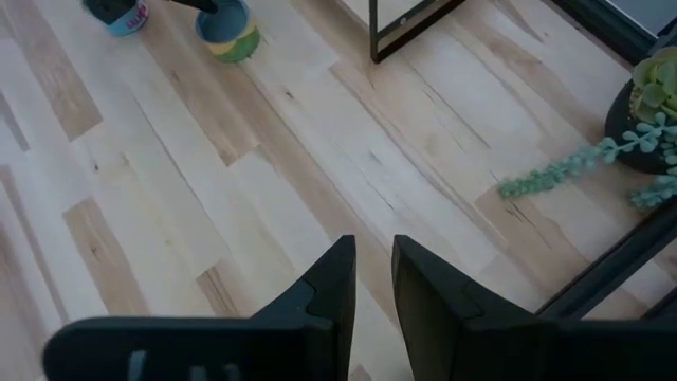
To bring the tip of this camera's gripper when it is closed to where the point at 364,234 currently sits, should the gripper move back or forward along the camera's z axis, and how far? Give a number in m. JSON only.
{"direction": "forward", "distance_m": 0.228}

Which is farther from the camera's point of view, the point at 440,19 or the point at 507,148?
the point at 440,19

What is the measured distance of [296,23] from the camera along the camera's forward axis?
0.412 m

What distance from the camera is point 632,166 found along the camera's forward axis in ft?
1.020

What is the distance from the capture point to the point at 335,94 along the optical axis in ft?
1.251

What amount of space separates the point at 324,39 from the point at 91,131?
29.6 centimetres

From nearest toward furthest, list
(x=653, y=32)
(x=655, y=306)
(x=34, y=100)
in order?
(x=655, y=306), (x=653, y=32), (x=34, y=100)

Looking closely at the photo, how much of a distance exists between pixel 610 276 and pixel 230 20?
1.504 ft

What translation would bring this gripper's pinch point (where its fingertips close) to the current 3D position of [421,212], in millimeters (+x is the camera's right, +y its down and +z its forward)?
(67, -1, 228)

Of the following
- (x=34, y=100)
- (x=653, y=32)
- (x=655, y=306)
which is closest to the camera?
(x=655, y=306)

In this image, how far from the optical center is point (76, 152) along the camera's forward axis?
0.394m

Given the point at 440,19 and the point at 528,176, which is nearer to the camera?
the point at 528,176

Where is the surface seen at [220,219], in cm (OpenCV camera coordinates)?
(-12.8, 2.6, 35.6)

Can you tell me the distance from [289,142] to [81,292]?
26.5 centimetres

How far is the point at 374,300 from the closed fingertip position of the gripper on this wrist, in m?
0.226

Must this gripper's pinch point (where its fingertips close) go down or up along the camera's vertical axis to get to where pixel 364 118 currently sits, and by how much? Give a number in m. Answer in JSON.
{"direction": "up", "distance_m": 0.101}

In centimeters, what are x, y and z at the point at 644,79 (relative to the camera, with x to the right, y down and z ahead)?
(24.8, -9.4, 27.8)

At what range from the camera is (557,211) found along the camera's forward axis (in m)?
0.325

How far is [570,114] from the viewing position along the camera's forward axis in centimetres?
34.8

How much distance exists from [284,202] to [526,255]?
240 mm

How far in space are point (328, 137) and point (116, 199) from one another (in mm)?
244

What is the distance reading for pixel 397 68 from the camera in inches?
15.06

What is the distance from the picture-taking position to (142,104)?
403mm

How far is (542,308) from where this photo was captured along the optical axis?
11.95 inches

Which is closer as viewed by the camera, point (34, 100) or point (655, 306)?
point (655, 306)

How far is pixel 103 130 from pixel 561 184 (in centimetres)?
50.5

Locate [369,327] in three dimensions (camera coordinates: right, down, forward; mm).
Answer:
(24, 123, 314)
